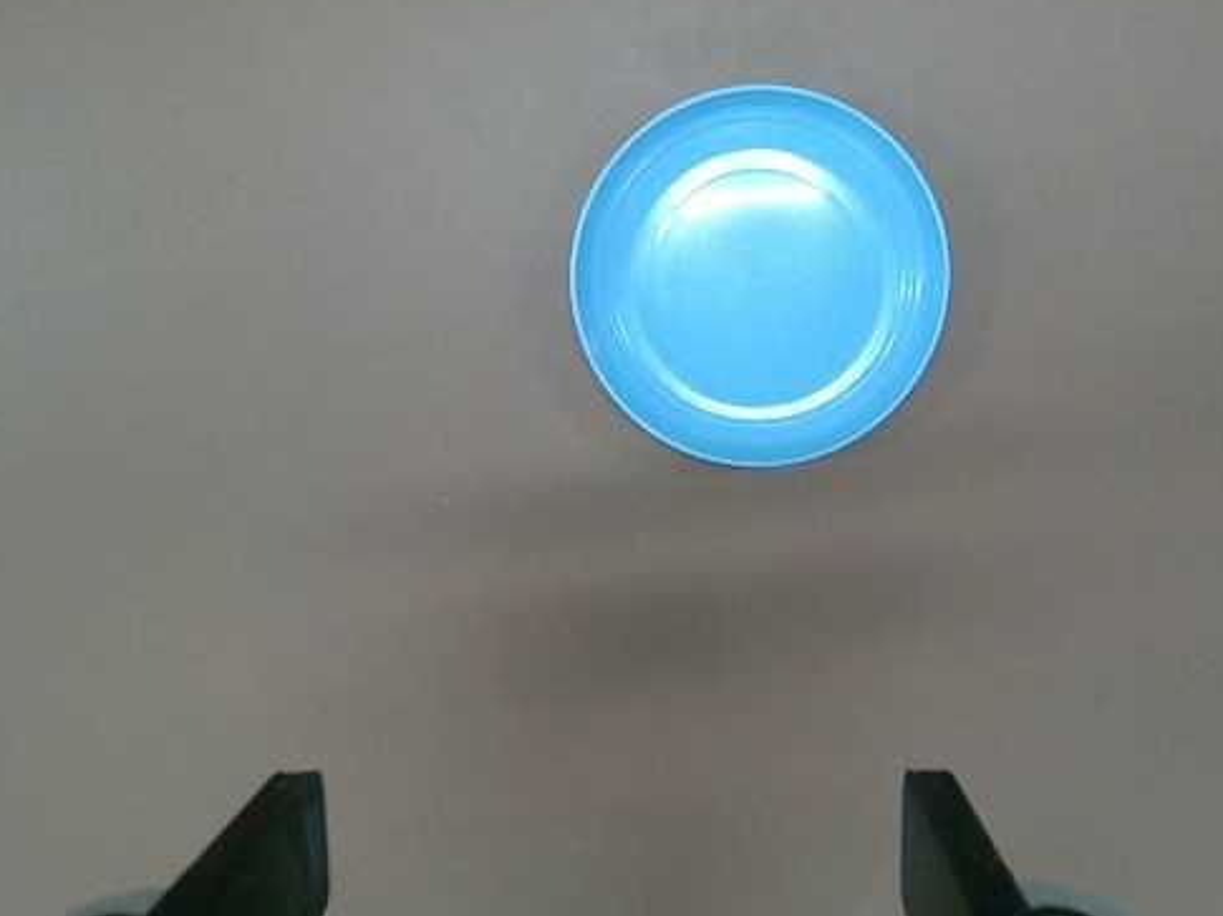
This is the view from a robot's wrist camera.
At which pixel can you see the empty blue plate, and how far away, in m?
[762, 276], 0.529 meters
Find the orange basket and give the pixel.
I can't answer that: there isn't an orange basket in the photo.
